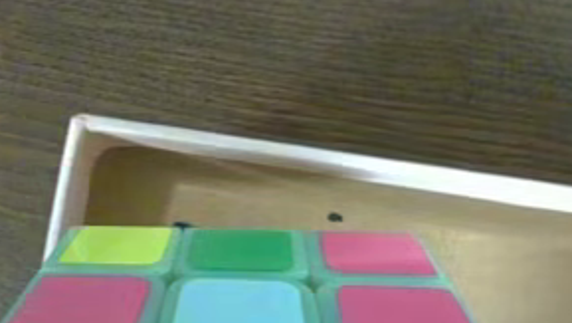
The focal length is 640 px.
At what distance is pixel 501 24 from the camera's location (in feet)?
0.72

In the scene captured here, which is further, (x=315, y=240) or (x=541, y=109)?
(x=541, y=109)

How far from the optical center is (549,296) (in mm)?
206

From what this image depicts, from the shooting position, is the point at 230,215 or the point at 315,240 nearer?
the point at 315,240

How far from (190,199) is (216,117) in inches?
1.17

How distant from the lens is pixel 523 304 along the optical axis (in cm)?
20.5

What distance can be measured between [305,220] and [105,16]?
0.329ft

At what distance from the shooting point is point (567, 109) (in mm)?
214

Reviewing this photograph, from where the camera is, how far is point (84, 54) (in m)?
0.22

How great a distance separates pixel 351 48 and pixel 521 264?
0.286ft

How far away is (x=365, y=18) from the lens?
0.723 ft

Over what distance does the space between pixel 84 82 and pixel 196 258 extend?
0.477 ft

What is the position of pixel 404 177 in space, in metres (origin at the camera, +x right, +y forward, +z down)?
(0.020, 0.116, 0.003)

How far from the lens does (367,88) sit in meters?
0.22

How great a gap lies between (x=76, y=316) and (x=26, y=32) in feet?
0.57

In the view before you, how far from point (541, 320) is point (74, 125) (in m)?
0.16

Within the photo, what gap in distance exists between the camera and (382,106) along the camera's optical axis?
215mm

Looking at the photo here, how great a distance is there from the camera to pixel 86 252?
0.09 metres

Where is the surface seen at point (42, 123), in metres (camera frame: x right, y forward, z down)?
(-0.086, 0.219, -0.013)

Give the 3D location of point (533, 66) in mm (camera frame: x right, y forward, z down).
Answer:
(78, 217, -30)
